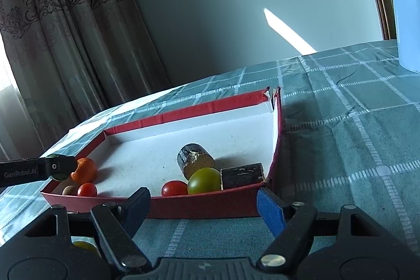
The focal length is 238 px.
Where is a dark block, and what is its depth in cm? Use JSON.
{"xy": [241, 174], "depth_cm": 18.2}
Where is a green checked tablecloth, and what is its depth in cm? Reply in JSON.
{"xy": [365, 145], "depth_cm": 19.5}
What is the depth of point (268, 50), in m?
1.07
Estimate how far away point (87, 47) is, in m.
1.03
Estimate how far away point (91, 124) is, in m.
0.69
